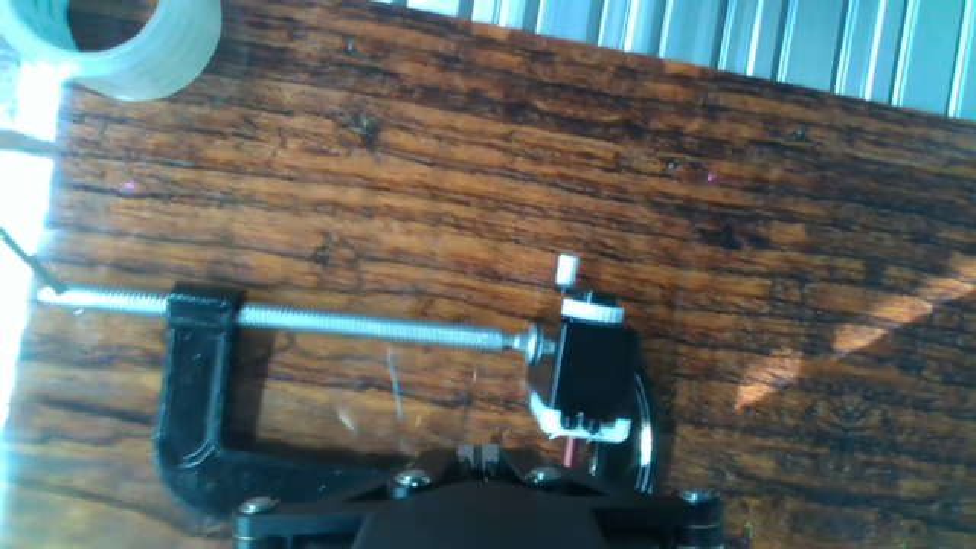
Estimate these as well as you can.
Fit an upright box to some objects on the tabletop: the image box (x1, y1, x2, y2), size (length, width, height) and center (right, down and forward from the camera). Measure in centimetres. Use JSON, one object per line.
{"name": "black c-clamp", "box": [154, 284, 378, 517], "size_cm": [15.0, 9.8, 2.5], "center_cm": [-15.1, 8.2, 40.6]}

